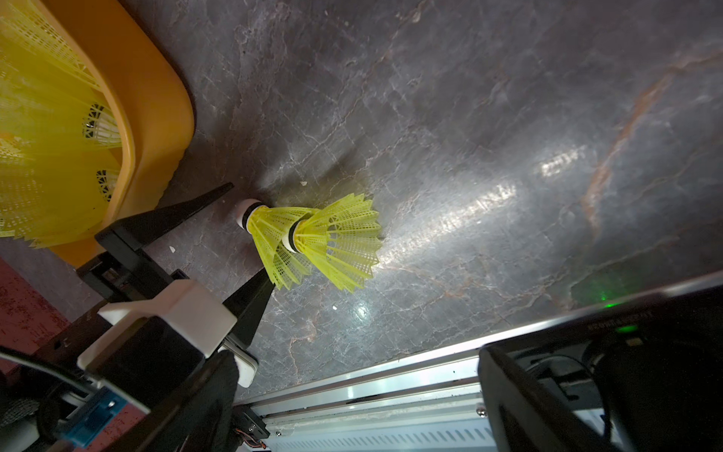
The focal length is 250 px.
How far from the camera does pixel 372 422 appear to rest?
327mm

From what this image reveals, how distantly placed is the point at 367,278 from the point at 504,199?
11.6 centimetres

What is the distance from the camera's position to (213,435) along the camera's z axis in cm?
8.1

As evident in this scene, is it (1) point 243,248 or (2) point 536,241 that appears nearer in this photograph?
(2) point 536,241

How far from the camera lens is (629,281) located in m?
0.165

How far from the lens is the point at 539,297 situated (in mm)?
185

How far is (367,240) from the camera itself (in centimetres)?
20.7

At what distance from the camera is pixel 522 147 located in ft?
0.490

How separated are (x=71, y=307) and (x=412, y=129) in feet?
2.473

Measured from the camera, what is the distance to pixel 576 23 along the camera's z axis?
0.121 metres

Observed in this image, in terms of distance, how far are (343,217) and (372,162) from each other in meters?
0.044

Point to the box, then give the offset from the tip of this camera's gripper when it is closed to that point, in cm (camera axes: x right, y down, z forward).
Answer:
(156, 98), offset (-14.0, -13.0, 8.1)

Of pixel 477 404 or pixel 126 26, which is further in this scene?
pixel 477 404

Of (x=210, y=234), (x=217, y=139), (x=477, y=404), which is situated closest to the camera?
(x=217, y=139)

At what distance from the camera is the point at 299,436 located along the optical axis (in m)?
0.415

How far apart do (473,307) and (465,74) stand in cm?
16.0

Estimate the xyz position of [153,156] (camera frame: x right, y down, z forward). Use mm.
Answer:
(-151, -45, 188)

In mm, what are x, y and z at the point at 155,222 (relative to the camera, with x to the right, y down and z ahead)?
(-137, 1, 172)
